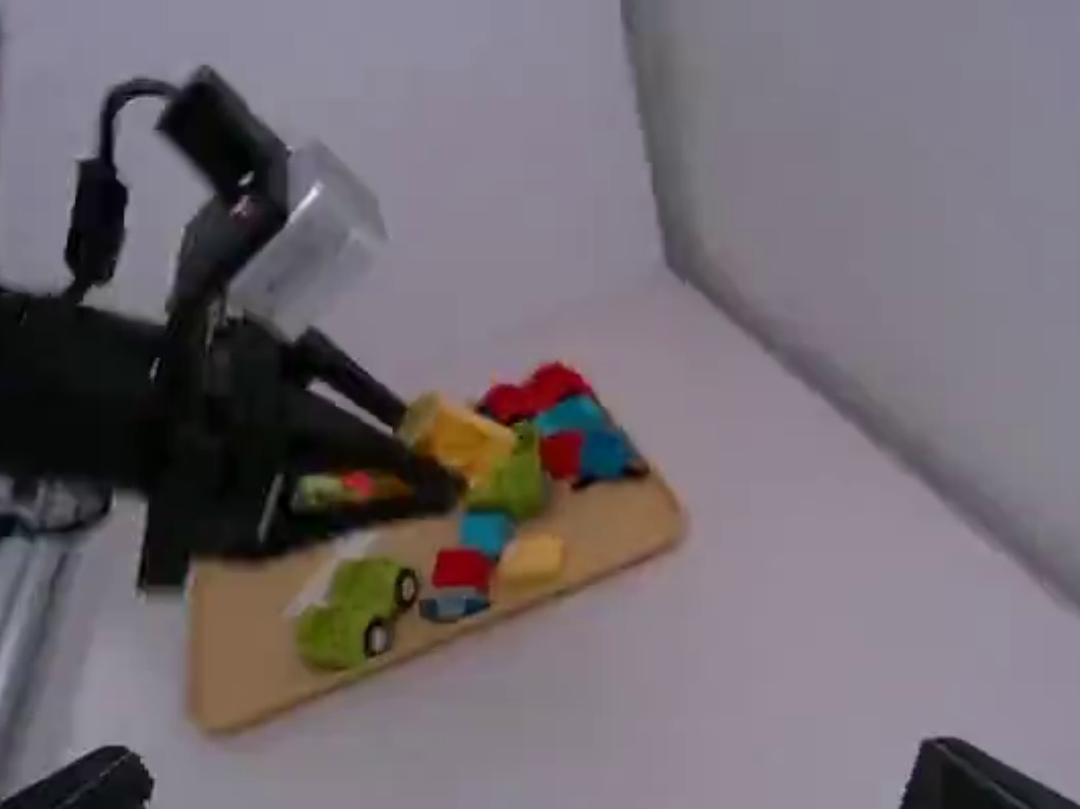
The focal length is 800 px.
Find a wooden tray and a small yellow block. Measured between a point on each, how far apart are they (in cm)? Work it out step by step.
Wooden tray: at (249, 675), depth ~ 57.1 cm
Small yellow block: at (533, 557), depth ~ 55.9 cm
Gap in the image plane ~ 22.1 cm
Depth gap = 57.1 - 55.9 = 1.2 cm
Total distance = sqrt(gap in the image plane**2 + depth gap**2) = sqrt(22.1**2 + 1.2**2) = 22.1 cm
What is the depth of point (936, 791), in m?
0.088
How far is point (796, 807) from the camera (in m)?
0.403
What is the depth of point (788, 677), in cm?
46.1
